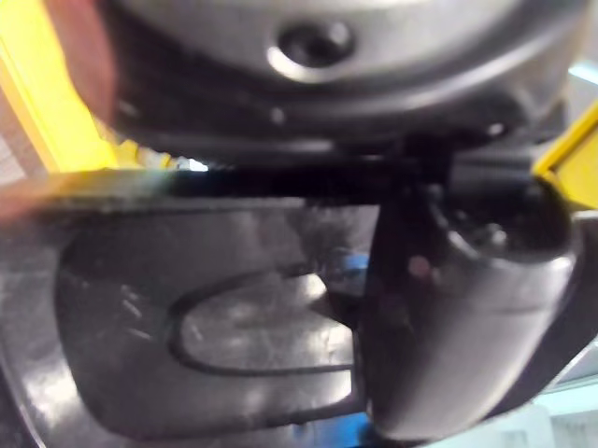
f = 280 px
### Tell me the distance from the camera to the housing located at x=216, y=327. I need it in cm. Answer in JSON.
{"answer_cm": 11.2}

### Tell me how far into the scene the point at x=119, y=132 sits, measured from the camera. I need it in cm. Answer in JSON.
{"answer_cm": 5.5}

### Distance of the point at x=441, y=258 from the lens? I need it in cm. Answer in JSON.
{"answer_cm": 4.8}

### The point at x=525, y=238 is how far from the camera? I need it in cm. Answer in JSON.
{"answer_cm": 4.6}

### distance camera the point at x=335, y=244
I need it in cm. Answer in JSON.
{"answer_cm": 10.1}

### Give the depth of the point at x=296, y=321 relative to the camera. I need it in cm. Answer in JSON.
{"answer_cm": 11.7}

